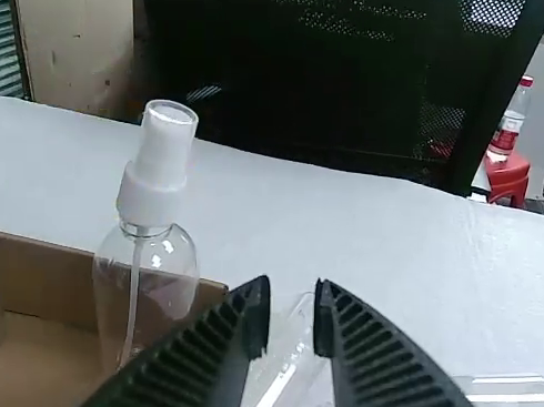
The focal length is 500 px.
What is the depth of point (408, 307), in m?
0.322
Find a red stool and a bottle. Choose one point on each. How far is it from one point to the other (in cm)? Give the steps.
Red stool: pixel (509, 175), depth ~ 123.4 cm
Bottle: pixel (504, 140), depth ~ 119.6 cm
Gap across the image ~ 8.6 cm
Depth gap = 123.4 - 119.6 = 3.8 cm
Distance = sqrt(gap across the image**2 + depth gap**2) = sqrt(8.6**2 + 3.8**2) = 9.4 cm
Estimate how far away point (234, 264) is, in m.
0.332
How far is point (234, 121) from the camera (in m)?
0.622
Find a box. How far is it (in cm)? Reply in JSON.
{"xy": [42, 370], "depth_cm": 24.2}
